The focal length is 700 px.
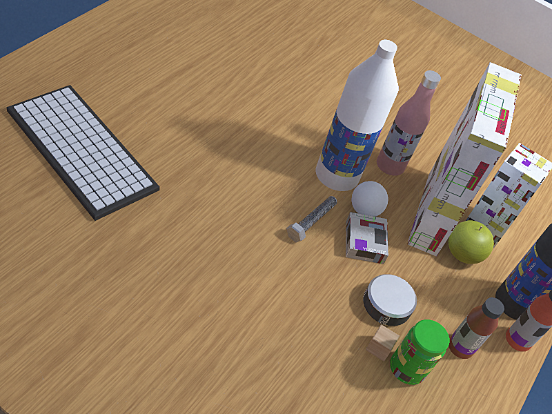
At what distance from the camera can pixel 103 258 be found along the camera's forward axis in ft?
3.73

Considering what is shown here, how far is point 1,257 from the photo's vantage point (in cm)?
110.2

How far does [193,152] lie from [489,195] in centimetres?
54.8

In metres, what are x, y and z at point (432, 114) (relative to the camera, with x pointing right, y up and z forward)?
(0.341, 0.201, 1.531)

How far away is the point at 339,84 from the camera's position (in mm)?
1535

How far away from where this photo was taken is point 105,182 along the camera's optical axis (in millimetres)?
1214

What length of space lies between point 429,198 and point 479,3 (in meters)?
0.71

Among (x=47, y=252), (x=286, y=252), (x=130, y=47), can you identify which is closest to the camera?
(x=47, y=252)

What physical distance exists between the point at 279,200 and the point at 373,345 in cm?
32.9

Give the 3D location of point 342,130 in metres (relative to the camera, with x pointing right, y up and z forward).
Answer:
(0.117, 0.134, 1.229)

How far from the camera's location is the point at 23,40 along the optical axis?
2.55m

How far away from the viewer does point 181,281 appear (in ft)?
3.73

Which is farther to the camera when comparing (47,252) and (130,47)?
(130,47)

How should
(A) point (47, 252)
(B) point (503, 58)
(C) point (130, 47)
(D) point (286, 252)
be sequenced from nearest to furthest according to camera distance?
1. (A) point (47, 252)
2. (D) point (286, 252)
3. (C) point (130, 47)
4. (B) point (503, 58)

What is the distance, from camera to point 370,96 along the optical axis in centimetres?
115.5

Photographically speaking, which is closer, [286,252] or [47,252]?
[47,252]

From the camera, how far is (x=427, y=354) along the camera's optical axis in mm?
1024

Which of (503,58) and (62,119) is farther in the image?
(503,58)

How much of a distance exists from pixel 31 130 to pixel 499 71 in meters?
0.82

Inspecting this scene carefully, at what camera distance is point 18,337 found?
40.30 inches

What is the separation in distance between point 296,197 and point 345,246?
0.436 feet

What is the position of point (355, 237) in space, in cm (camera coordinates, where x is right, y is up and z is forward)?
(13.9, -5.3, 123.2)

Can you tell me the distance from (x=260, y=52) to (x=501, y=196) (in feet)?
2.05
